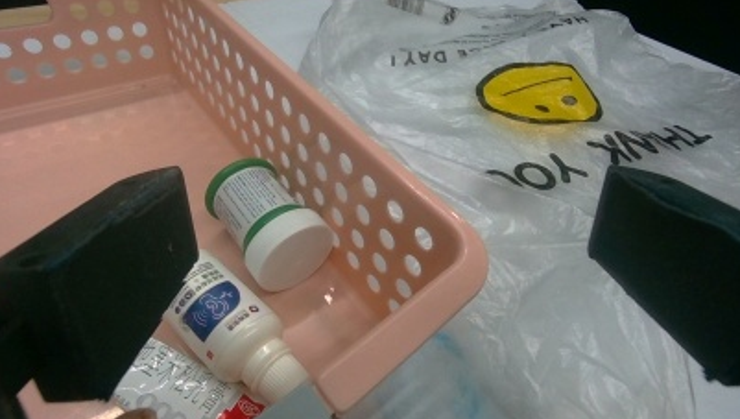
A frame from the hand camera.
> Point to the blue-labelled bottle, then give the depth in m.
[226, 320], 0.149 meters
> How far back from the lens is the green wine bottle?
can't see any green wine bottle
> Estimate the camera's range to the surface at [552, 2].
approx. 0.487 meters
